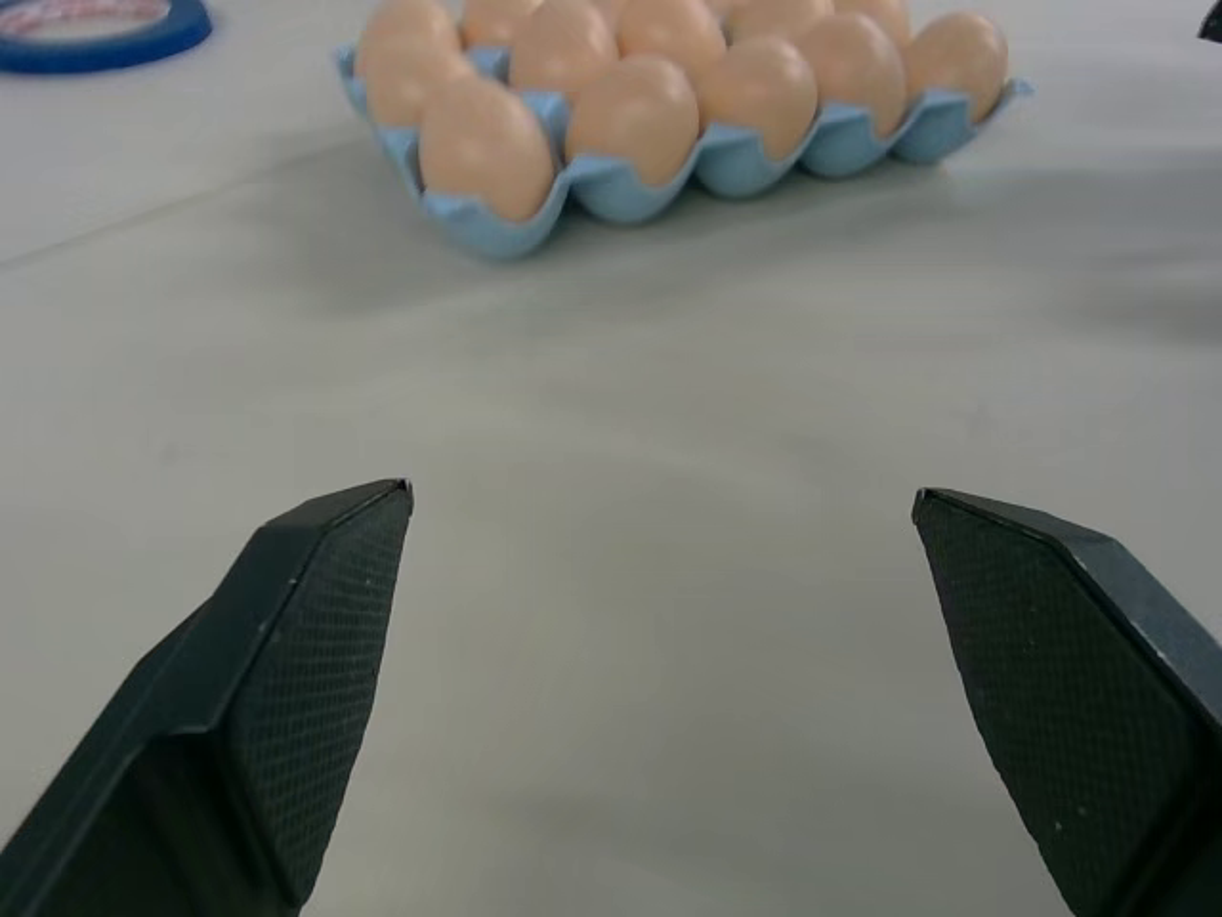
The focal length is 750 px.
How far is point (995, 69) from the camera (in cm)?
26.2
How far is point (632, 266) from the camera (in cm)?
23.7
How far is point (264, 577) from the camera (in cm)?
6.8
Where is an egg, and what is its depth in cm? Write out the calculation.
Location: (485, 151)
Opposite edges: (423, 121), (554, 170)
Span in the image = √((554 - 423)² + (170 - 121)²) = 140 px
Actual span ≈ 4.1 cm
Depth = focal length × actual span / span in the image = 750 × 4.1 / 140 = 22.0 cm
